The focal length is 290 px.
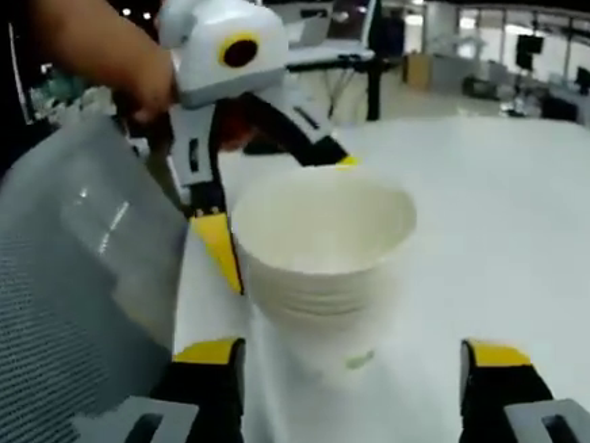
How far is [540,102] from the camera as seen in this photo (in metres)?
3.086

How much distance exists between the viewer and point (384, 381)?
0.509 ft

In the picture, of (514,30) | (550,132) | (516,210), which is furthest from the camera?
(514,30)

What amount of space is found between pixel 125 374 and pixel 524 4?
663.4 centimetres

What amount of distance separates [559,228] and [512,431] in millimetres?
334

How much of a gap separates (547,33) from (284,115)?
6298 mm

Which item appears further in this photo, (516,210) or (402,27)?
(402,27)

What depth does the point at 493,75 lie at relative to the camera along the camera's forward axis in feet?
12.712

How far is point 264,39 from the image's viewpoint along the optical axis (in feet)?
0.505

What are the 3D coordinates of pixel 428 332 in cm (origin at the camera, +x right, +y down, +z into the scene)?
(9.2, 8.1, 17.8)

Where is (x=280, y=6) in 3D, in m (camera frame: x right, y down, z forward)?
(-0.544, -4.601, 4.948)

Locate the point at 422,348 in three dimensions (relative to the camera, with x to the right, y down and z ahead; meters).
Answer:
(0.084, 0.089, 0.169)

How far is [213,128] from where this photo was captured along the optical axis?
19.5cm

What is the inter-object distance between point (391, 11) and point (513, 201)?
6149 mm

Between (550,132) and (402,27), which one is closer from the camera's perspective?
(550,132)

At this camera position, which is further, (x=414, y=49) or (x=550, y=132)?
(x=414, y=49)

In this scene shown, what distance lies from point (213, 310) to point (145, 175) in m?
0.176

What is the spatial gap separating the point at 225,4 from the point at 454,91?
219.49 inches

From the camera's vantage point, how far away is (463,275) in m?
0.215

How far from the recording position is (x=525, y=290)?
0.185m

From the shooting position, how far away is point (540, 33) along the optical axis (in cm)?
298.1

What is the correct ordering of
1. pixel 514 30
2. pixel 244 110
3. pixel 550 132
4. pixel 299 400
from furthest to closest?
pixel 514 30 → pixel 550 132 → pixel 244 110 → pixel 299 400

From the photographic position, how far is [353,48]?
51.2 centimetres
